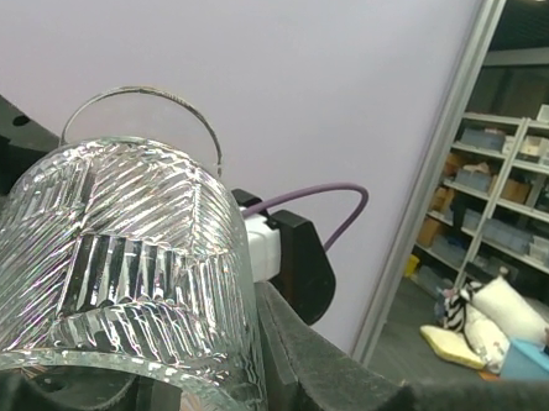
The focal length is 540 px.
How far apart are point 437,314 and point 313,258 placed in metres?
4.578

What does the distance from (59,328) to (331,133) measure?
812 mm

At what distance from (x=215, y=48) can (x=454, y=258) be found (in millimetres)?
4873

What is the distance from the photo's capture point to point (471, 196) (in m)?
5.364

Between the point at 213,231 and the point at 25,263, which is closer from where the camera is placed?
the point at 25,263

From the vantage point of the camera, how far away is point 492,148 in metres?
5.217

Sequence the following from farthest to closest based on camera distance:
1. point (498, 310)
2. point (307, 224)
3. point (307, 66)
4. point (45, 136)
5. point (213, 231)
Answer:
1. point (498, 310)
2. point (307, 66)
3. point (307, 224)
4. point (45, 136)
5. point (213, 231)

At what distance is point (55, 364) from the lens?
78mm

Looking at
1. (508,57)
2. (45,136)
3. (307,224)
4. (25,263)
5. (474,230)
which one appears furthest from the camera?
(508,57)

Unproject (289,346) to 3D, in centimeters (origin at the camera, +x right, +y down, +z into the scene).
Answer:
(0.2, 2.4, 9.2)

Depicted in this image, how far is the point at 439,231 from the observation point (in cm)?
562.9

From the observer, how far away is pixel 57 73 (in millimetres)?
755

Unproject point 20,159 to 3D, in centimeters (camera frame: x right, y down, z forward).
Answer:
(-11.2, -2.0, 22.5)

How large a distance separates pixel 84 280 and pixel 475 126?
19.227 feet

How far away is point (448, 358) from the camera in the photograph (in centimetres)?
403.0

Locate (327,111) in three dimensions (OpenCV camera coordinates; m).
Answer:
(0.080, -0.148, 0.863)

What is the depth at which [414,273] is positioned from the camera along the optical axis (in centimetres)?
565.3

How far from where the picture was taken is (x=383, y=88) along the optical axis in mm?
876

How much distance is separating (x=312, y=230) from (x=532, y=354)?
3.917 meters

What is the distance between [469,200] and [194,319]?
5602 mm

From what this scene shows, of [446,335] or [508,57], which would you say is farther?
[508,57]

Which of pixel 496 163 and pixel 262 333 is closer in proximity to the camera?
pixel 262 333

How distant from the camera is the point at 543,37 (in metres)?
5.169
